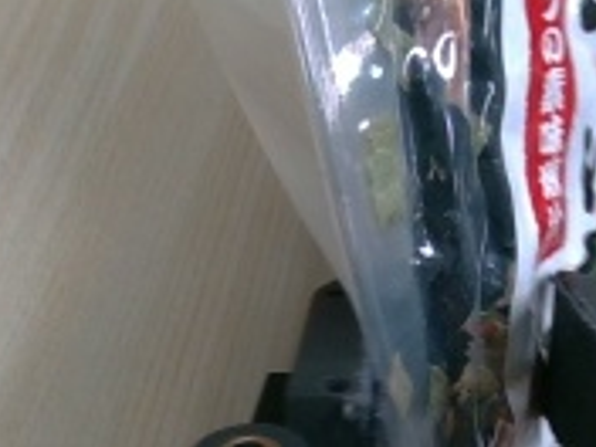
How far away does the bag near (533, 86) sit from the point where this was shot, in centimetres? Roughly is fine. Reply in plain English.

Its depth is about 9 cm.

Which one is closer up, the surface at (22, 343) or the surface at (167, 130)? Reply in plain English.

It's the surface at (22, 343).

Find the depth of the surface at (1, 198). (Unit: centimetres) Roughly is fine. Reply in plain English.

Somewhere near 15 cm.

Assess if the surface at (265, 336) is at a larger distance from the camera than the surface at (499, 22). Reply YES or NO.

YES

